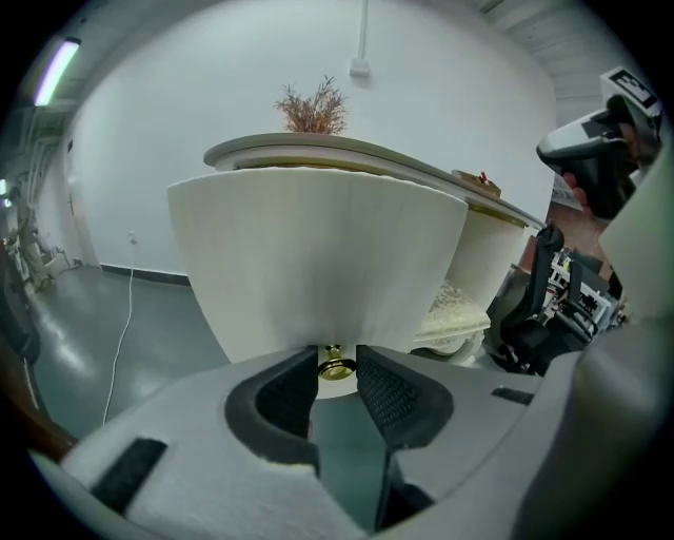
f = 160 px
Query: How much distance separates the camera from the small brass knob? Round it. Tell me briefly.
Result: From the lens, the small brass knob is about 4 inches away.
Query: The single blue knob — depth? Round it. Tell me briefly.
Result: There isn't a single blue knob in this view.
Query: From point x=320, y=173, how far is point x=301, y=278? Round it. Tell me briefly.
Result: The vector from point x=320, y=173 to point x=301, y=278 has a length of 2 inches.
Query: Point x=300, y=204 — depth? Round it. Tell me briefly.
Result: The camera is separated from point x=300, y=204 by 3 inches.
